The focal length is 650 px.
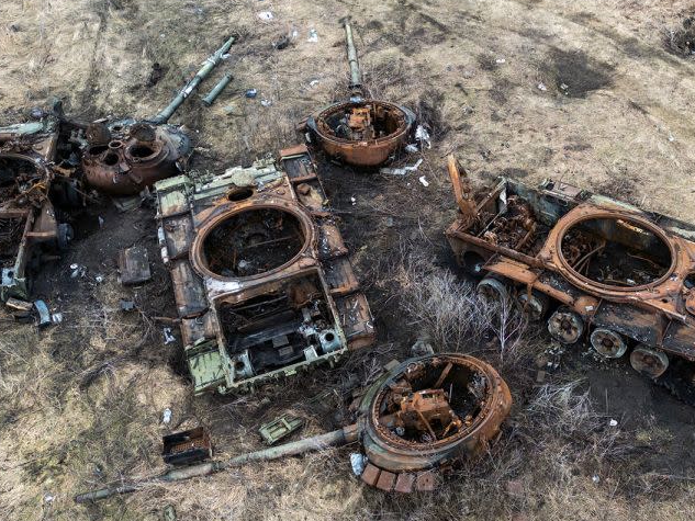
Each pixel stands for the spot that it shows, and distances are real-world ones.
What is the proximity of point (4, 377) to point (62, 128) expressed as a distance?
4.52 meters

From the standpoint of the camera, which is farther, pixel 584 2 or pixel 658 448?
pixel 584 2

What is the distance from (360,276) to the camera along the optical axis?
8858mm

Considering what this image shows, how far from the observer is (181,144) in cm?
1058

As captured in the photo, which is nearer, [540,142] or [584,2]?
[540,142]

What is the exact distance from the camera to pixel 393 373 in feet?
23.3

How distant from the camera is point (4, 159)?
9.95m

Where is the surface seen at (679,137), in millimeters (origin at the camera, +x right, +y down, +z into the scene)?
(5434, -2014, 10398)

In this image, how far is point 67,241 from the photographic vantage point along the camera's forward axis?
9748 mm

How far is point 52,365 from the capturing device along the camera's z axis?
8202 mm

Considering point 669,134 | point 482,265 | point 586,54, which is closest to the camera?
point 482,265

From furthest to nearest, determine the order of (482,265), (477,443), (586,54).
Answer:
1. (586,54)
2. (482,265)
3. (477,443)

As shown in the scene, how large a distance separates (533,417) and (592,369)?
1066mm

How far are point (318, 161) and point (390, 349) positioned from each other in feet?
13.3

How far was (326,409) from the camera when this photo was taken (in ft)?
24.4

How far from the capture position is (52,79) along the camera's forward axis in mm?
12950

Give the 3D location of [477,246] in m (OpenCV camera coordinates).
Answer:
(1.64, -0.18, 8.12)

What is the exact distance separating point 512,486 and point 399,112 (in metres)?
6.37

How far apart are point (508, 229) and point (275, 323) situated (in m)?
3.25

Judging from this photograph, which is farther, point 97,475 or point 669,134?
point 669,134

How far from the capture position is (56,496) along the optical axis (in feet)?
22.6

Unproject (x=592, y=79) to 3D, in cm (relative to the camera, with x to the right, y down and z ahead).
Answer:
(452, -334, 1178)

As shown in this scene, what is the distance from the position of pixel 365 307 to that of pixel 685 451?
3.80 m
